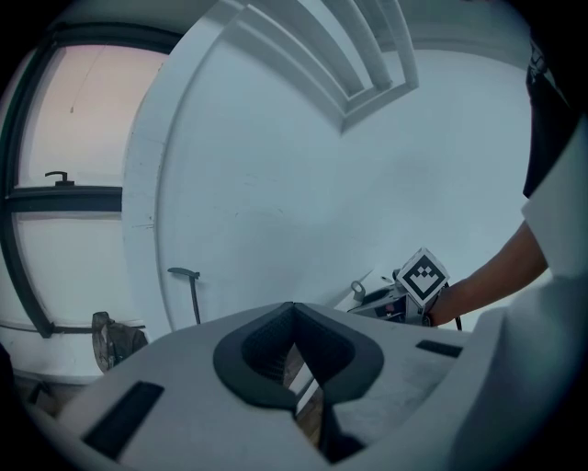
In this picture, how far from the camera is the surface at x=344, y=127? Report lengths in centimetres. Number only.
=> 85
In this picture, how far from the camera is the surface at x=361, y=311? Report lengths in centimetres. Number only.
=> 23
In this picture, how far from the camera is the surface at x=212, y=192? Report lengths in centimetres. Number only.
=> 47
In this picture, how far from the camera is the surface at x=408, y=311? Report lengths in centimetres. Number only.
=> 17
